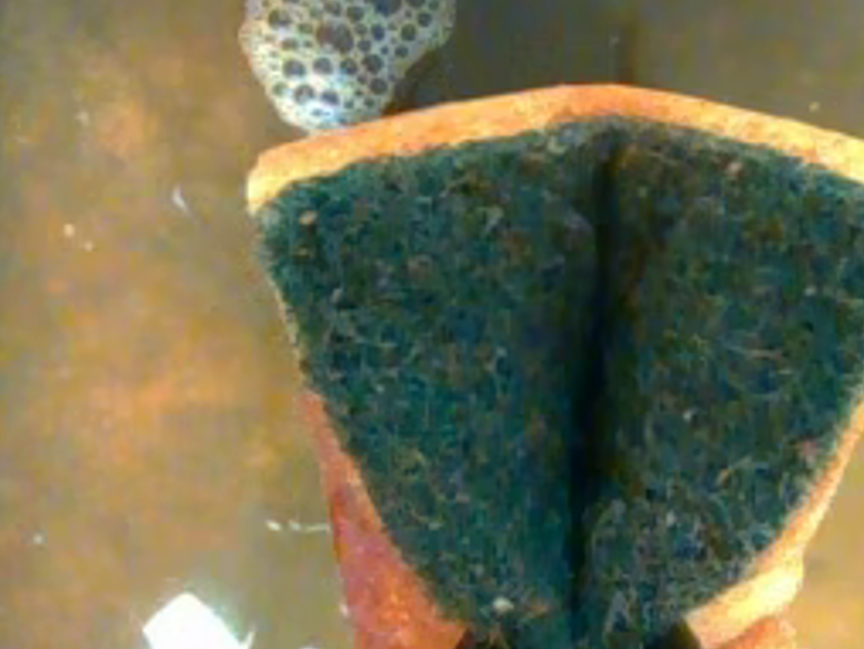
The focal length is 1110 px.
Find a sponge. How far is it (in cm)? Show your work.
Pixel: (600, 270)
Opposite edges: (301, 363), (805, 540)
Size in pixels = √((805 - 301)² + (540 - 363)²) = 534 px
Actual size ≈ 4.1 cm
Distance = focal length · actual size / size in pixels = 1110 · 4.1 / 534 = 8.5 cm
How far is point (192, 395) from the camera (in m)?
0.18
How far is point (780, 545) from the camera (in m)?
0.08
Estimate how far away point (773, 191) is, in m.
0.09
